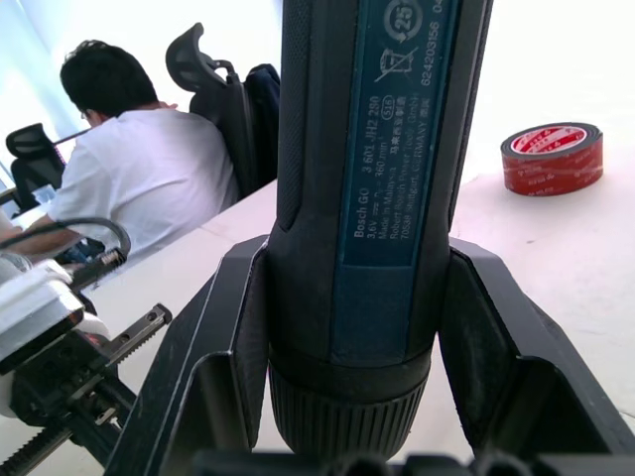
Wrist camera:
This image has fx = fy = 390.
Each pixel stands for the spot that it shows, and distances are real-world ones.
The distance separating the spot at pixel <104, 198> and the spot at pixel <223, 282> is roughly 37.6 inches.
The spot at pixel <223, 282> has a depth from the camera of 2.8 inches.
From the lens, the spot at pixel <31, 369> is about 6.7 inches away.
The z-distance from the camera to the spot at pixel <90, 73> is 37.8 inches.
